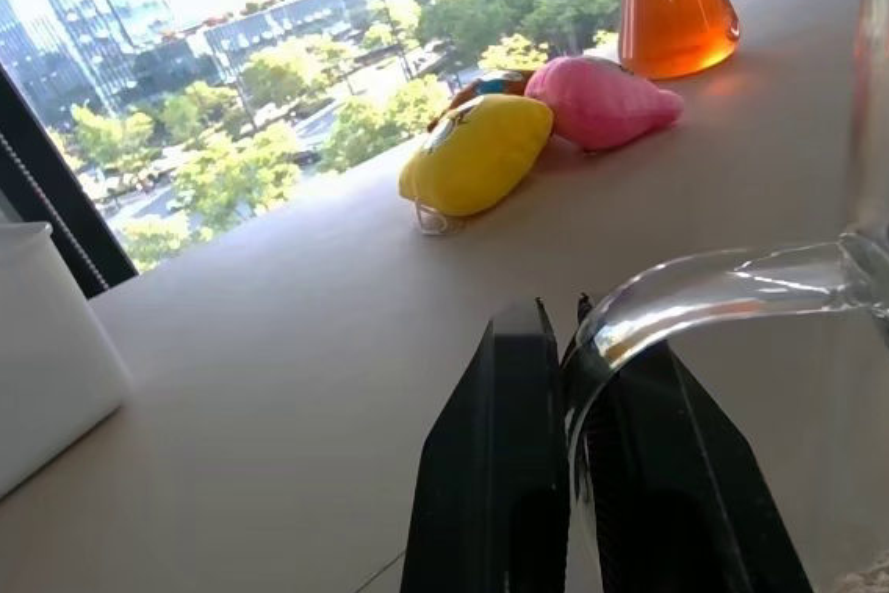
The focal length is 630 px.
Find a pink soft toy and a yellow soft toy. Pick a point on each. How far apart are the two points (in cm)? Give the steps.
Pink soft toy: pixel (606, 107), depth ≈ 37.4 cm
Yellow soft toy: pixel (487, 141), depth ≈ 35.8 cm
Gap in the image plane ≈ 7.4 cm
Depth gap = 37.4 - 35.8 = 1.6 cm
Distance = sqrt(gap in the image plane^2 + depth gap^2) = sqrt(7.4^2 + 1.6^2) = 7.6 cm
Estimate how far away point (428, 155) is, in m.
0.358
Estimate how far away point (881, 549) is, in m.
0.127
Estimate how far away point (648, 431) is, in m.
0.068
